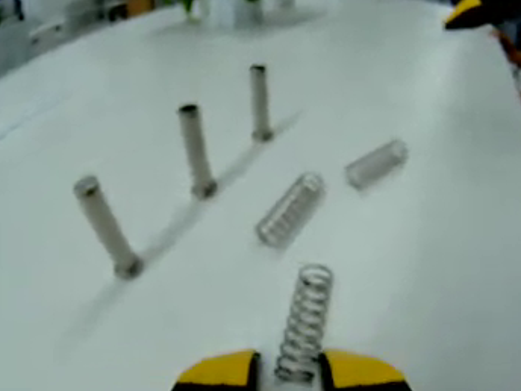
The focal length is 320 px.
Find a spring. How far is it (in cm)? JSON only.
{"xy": [296, 367], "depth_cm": 11.5}
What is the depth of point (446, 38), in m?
0.581
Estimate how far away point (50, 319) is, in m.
0.128
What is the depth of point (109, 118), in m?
0.293
